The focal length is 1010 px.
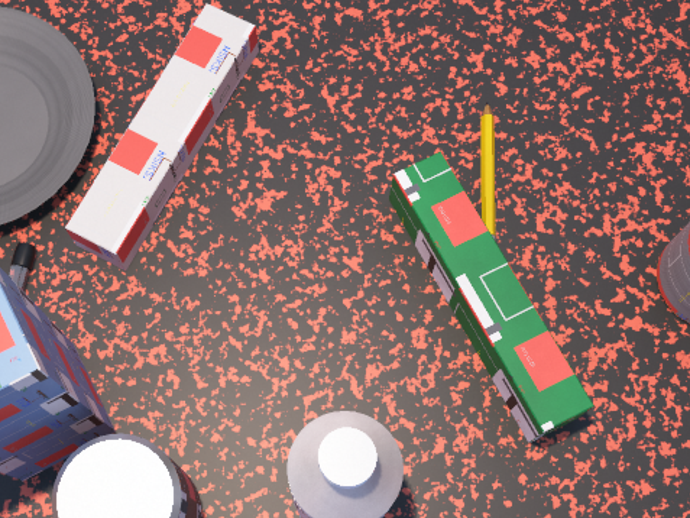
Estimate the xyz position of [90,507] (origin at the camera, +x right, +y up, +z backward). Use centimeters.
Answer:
(-14.3, -13.9, -55.3)

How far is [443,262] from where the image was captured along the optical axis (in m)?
0.675

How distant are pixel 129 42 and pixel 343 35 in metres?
0.164

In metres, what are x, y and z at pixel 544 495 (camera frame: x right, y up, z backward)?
(0.131, -0.156, -0.670)

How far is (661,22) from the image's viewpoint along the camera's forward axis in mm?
787

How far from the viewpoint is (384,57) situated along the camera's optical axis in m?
0.773

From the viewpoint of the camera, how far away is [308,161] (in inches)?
29.29

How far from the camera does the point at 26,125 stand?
0.744m

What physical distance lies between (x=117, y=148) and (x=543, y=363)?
1.061 feet

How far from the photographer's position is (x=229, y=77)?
0.733 m

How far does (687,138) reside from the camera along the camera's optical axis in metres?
0.756

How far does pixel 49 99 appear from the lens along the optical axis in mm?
749

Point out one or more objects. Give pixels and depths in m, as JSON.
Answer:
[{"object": "bottle", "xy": [345, 473], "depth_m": 0.513}, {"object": "box", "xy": [488, 298], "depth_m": 0.664}]
